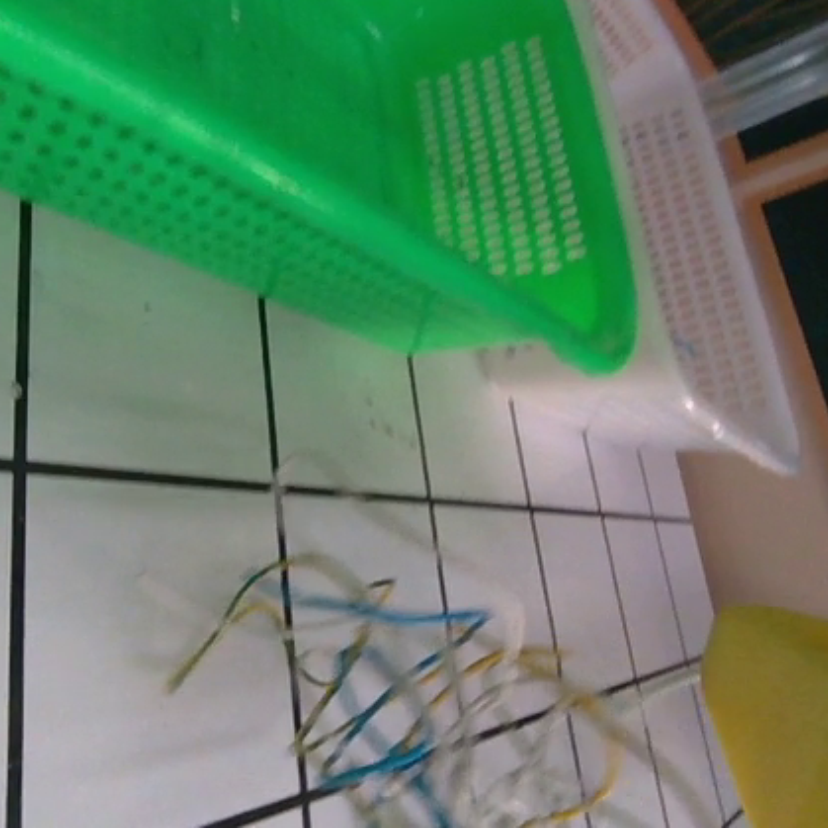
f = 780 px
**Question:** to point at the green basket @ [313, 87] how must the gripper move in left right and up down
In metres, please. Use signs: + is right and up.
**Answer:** (+0.000, +0.023)

